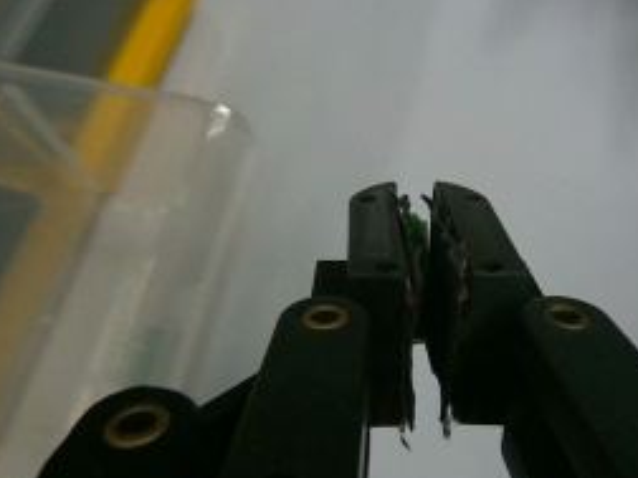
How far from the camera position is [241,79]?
0.290 meters

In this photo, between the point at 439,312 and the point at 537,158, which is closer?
the point at 439,312

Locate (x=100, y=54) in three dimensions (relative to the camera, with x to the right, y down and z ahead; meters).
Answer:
(-0.099, -0.084, 0.253)

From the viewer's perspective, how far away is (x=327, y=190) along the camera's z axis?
26.2 centimetres

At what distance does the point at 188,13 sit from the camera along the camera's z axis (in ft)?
0.969

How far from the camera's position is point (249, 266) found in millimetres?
250

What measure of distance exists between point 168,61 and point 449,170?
160 mm

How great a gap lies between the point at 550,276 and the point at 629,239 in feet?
0.142

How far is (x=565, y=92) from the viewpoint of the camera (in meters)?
0.274

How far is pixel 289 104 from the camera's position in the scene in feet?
0.925

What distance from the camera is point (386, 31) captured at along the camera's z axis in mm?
297

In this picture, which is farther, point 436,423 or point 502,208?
point 502,208

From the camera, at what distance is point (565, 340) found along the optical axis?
0.220 ft

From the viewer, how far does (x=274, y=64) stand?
0.959 feet

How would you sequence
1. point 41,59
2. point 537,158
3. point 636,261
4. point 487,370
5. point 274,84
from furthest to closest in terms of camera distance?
point 274,84
point 537,158
point 636,261
point 41,59
point 487,370

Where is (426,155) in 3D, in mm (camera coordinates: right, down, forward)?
(53, -41, 265)

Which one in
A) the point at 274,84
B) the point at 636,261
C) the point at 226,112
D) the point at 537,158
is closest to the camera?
the point at 226,112

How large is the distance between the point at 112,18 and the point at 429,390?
0.713 feet

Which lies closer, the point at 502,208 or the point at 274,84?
the point at 502,208

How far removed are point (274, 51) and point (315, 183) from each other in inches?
3.31

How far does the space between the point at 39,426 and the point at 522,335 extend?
0.218 meters

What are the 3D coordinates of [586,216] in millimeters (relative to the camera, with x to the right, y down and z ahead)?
(125, -11, 248)

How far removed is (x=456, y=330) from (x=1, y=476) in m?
0.216
